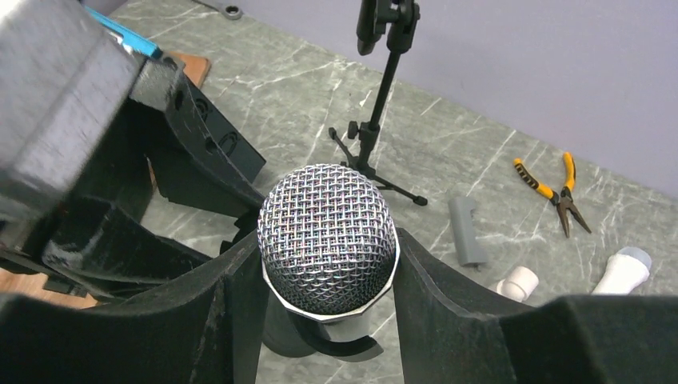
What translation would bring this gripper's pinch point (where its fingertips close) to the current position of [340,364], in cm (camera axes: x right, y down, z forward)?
(-0.1, 19.7, 27.9)

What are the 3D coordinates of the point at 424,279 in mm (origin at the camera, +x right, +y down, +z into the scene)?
(20, 23, 89)

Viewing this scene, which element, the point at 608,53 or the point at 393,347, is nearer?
the point at 393,347

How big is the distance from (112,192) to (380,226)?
115mm

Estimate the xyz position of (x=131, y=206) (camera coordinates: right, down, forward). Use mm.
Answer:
(-105, 8, 169)

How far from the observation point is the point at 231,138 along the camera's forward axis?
1.265 feet

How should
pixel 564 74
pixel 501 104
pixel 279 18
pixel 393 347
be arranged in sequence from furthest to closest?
1. pixel 279 18
2. pixel 501 104
3. pixel 564 74
4. pixel 393 347

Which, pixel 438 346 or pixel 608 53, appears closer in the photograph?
pixel 438 346

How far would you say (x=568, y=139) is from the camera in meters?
0.611

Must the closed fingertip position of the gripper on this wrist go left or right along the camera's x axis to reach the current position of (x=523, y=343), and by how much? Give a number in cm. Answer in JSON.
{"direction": "right", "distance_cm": 2.9}

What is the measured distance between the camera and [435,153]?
0.594 meters

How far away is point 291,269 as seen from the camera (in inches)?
4.03

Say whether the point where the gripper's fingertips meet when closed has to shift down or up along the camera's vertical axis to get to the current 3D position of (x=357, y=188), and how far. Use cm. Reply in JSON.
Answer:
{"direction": "up", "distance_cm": 1.9}

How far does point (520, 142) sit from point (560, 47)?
177 mm

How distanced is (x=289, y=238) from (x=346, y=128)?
1.664 feet

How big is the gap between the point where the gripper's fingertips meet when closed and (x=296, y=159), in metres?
0.418

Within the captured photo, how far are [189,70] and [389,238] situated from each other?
610 mm

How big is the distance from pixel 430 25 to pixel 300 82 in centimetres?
24.2

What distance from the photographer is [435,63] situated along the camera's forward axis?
23.90 inches

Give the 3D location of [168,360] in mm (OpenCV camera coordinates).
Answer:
(-32, 30, 61)

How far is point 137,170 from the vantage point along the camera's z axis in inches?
6.31

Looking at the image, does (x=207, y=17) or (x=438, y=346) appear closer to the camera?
(x=438, y=346)

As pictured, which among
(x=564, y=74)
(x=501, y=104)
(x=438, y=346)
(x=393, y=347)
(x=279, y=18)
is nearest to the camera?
(x=438, y=346)

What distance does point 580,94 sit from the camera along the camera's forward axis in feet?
1.771

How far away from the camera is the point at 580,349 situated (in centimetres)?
3.5

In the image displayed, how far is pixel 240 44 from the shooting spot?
0.655 metres

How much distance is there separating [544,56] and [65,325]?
0.621 m
